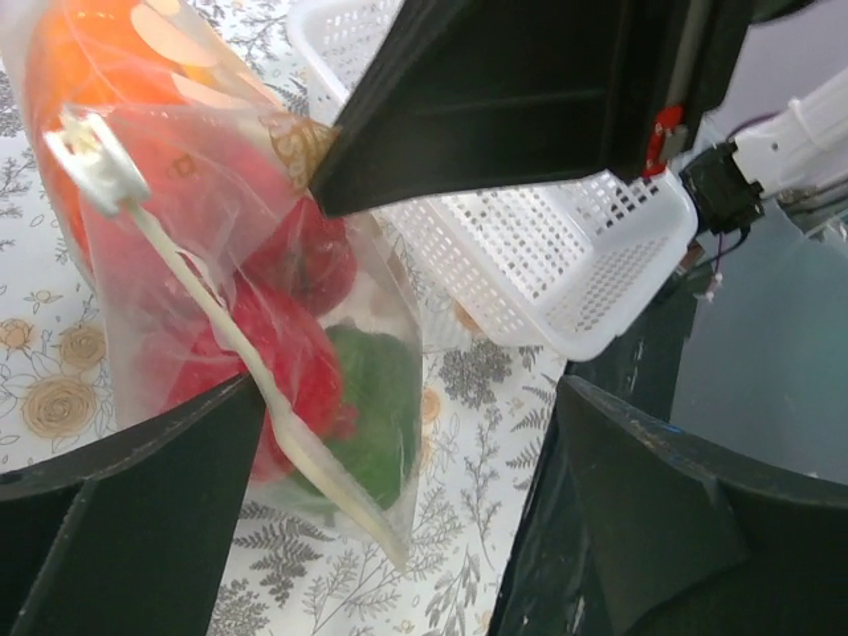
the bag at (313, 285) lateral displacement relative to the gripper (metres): left: 0.03
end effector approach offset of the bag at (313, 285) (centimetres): 3
